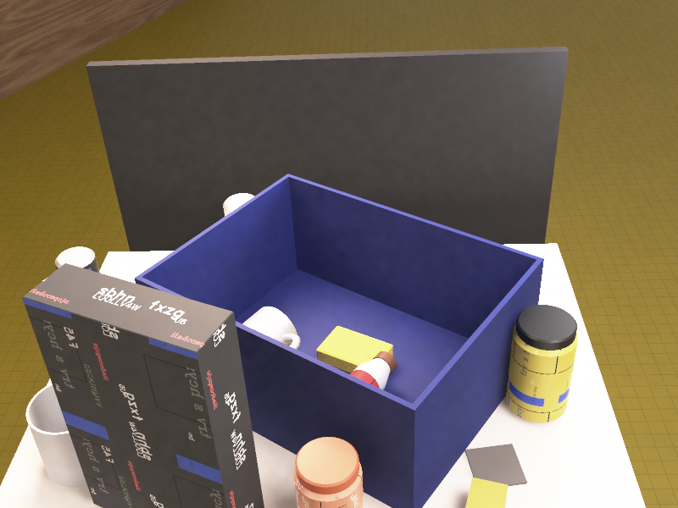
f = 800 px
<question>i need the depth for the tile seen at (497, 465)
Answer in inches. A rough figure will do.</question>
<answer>37</answer>
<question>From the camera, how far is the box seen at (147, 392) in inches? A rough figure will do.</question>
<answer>29</answer>
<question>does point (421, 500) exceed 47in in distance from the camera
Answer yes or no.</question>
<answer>no</answer>
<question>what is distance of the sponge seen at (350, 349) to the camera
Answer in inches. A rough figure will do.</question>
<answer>42</answer>
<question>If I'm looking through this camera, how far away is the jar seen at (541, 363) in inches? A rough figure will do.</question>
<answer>36</answer>
